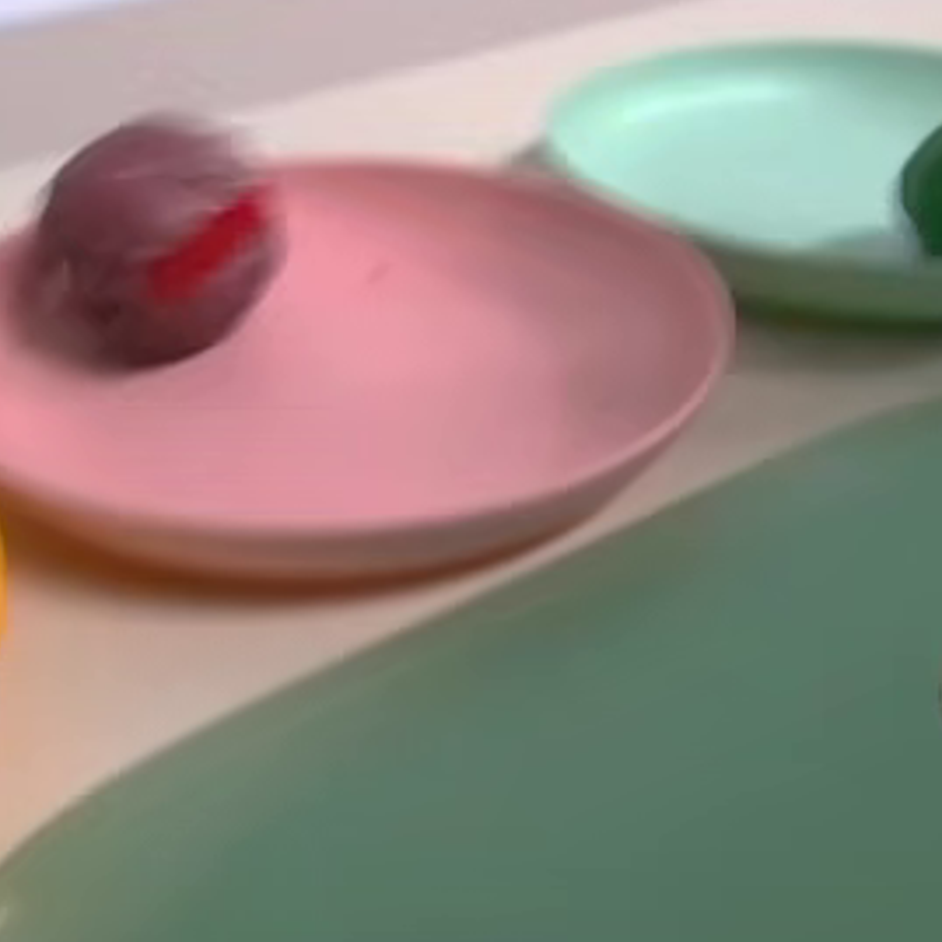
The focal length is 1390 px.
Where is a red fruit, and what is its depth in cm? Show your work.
Location: (159, 229)
Edge pixels: (70, 326), (241, 155)
Size in pixels = sqrt((241 - 70)^2 + (326 - 155)^2) = 242 px
Actual size: about 6.3 cm
Distance from the camera = focal length * actual size / size in pixels = 1390 * 6.3 / 242 = 36.2 cm
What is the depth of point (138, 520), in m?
0.266
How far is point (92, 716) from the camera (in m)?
0.251
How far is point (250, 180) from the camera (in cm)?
34.4
